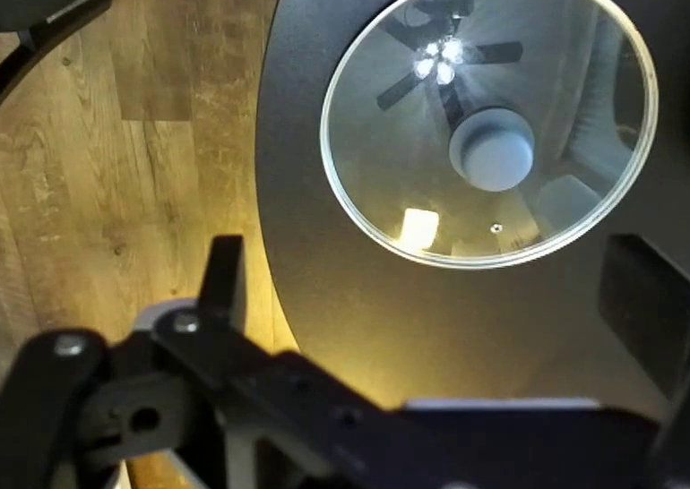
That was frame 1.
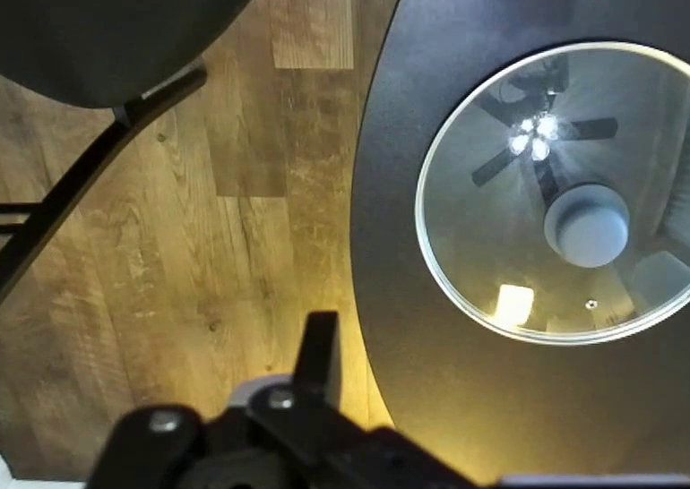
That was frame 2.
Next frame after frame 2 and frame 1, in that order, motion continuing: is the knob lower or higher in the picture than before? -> Higher
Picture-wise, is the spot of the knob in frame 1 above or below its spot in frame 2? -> Above
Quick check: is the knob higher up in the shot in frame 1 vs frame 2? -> Yes
